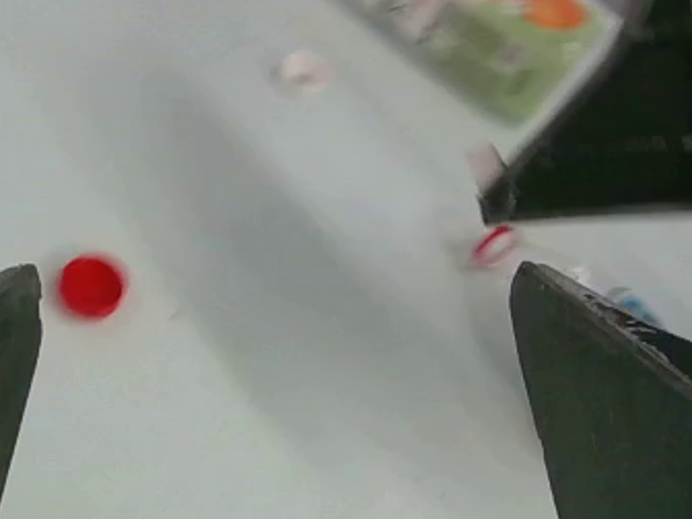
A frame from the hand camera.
Query: The point at x=215, y=386 and the point at x=54, y=499: distance in cm? Roughly is fine. Return JSON.
Result: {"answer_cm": 9}
Query: Taking depth into account, what's the distance between the point at x=44, y=120 and the point at x=225, y=410 in cm? Roughly is fine. Return JSON.
Result: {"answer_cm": 19}
Query: What's the 3D distance the point at x=340, y=351 to the point at x=443, y=305 in cm? Roughly is fine. Return JSON.
Result: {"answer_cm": 8}
Query: What's the range from the camera to the point at x=684, y=501 in cm? Roughly is fine. Return JSON.
Result: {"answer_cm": 9}
